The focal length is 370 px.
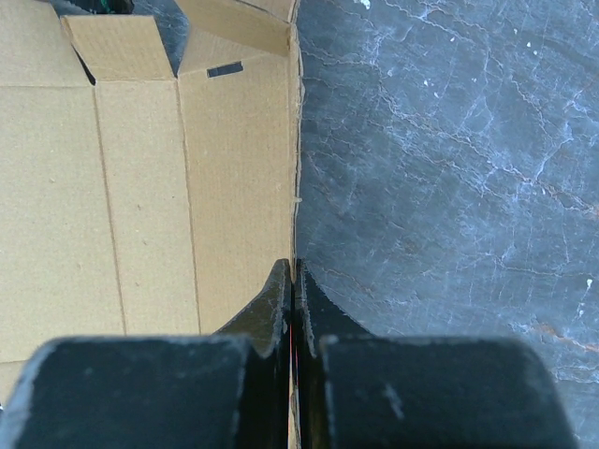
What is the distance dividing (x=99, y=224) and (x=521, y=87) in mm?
294

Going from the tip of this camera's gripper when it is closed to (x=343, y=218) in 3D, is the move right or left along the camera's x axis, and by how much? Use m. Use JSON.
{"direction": "right", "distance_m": 0.033}

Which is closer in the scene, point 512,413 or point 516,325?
point 512,413

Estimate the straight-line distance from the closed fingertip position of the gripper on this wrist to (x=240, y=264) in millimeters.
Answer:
94

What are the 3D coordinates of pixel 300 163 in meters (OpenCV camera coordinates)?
(0.002, -0.040, 0.236)

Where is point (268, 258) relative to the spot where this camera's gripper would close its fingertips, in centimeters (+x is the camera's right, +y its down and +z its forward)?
(-1.7, 0.3, 8.6)

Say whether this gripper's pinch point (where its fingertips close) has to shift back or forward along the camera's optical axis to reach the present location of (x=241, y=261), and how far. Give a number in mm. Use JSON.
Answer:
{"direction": "forward", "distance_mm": 86}

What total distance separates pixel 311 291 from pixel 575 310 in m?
0.279

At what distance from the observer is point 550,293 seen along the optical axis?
10.97 inches

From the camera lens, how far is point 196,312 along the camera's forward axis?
0.789ft

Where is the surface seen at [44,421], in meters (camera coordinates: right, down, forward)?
(-0.021, 0.016, 0.030)

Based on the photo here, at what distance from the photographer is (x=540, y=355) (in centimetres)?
3.3

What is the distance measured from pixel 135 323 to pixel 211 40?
7.11 inches

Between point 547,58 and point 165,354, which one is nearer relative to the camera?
point 165,354

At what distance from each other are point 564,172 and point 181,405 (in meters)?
0.315

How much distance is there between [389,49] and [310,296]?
19.5 centimetres

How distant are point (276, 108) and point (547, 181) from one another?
20.4cm

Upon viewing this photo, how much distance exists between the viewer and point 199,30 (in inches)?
8.01

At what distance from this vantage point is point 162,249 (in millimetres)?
230

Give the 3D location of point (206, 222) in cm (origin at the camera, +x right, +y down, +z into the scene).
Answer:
(-5.7, -0.2, 22.8)

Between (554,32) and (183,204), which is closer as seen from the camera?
(183,204)

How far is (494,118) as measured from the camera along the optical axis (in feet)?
0.825

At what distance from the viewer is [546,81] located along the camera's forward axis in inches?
9.92

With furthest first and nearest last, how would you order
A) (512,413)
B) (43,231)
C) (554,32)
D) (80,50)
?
1. (554,32)
2. (43,231)
3. (80,50)
4. (512,413)

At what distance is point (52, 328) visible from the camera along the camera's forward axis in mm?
235

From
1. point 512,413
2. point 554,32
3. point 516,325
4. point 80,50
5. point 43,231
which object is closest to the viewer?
point 512,413

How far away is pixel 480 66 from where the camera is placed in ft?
0.803
